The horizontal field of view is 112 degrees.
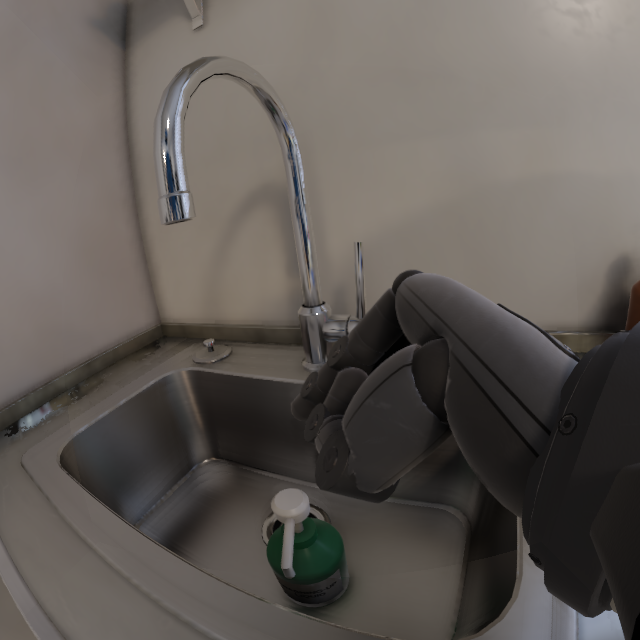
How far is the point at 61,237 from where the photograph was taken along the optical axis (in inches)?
16.81

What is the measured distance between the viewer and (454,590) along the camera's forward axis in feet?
0.798

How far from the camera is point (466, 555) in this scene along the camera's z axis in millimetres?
281

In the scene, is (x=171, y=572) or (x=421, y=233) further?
(x=421, y=233)

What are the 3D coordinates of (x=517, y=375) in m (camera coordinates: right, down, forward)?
(0.041, 0.011, 0.059)

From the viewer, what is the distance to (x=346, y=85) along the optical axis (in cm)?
35.5

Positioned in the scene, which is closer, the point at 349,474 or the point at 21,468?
the point at 349,474

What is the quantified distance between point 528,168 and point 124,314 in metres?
0.702

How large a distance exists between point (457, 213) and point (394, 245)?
0.304 ft

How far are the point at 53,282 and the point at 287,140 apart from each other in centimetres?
44.2

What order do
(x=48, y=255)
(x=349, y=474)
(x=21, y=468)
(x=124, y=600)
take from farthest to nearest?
(x=48, y=255)
(x=21, y=468)
(x=124, y=600)
(x=349, y=474)

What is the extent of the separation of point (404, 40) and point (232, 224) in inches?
14.79

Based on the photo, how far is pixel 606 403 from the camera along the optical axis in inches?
1.41

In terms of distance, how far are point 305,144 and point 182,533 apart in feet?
1.847

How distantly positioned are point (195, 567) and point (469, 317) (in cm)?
21.9

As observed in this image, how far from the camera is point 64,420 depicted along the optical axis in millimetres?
345

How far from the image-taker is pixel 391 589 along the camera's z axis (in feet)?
0.862

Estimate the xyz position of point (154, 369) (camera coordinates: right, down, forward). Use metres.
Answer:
(-0.264, 0.079, 0.475)

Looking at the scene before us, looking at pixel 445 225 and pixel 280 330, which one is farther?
pixel 280 330

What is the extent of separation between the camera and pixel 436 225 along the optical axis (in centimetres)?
38.1

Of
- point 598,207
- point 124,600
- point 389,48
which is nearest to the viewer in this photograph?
point 124,600

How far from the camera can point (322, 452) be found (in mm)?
113

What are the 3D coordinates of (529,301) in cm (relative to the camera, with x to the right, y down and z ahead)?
(26.9, -2.4, 36.2)
